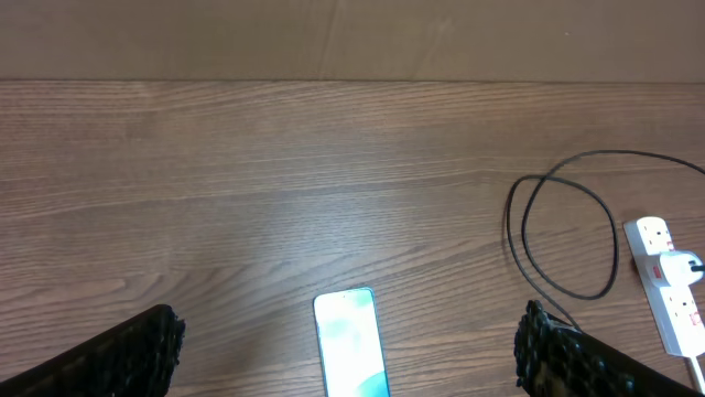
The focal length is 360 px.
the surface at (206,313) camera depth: 16.4in.
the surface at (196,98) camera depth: 18.9in.
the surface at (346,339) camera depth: 17.1in.
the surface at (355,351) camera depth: 17.1in.
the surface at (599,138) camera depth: 24.4in.
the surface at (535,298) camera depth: 20.2in.
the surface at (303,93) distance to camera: 20.3in.
